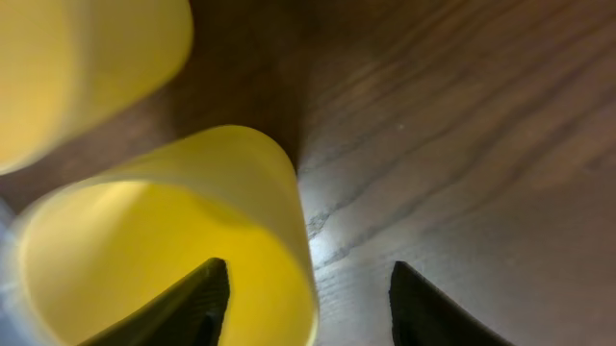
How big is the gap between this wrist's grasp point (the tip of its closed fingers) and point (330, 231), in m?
0.070

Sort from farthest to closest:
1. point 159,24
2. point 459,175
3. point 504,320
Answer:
point 504,320 → point 459,175 → point 159,24

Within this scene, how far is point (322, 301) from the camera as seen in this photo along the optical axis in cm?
18.2

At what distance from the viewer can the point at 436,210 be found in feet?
0.515

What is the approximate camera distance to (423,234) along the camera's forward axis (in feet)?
0.533

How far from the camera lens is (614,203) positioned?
15.2 centimetres

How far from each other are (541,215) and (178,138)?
0.183 m

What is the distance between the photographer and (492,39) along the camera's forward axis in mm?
126

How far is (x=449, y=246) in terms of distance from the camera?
0.165 meters

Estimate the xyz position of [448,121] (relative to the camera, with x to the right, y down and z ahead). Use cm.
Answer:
(6.4, -2.3, 14.0)

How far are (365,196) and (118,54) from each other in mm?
128

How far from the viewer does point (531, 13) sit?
0.122 metres

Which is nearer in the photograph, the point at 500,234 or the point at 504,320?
the point at 500,234

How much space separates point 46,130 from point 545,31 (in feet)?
0.734

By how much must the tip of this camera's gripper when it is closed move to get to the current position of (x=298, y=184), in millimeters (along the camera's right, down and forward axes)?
(-3, -29, 59)

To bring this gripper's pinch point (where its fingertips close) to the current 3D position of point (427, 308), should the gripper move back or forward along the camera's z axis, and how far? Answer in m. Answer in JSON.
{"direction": "back", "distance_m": 0.027}

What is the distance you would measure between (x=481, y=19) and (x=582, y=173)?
90mm

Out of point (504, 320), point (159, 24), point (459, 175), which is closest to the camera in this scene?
point (159, 24)

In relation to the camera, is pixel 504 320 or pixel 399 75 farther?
pixel 504 320

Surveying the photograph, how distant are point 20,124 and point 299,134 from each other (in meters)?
0.131

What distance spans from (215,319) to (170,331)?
0.084 ft

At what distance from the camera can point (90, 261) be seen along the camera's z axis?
9.3 cm

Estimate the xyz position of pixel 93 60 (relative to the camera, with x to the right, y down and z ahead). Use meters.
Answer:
(-0.091, -0.048, 0.134)

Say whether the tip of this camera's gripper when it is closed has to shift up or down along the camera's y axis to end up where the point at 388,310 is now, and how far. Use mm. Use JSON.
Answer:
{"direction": "down", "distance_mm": 47}

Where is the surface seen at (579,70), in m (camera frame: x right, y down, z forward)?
(0.115, -0.042, 0.130)

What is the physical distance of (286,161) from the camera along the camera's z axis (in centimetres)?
13.9
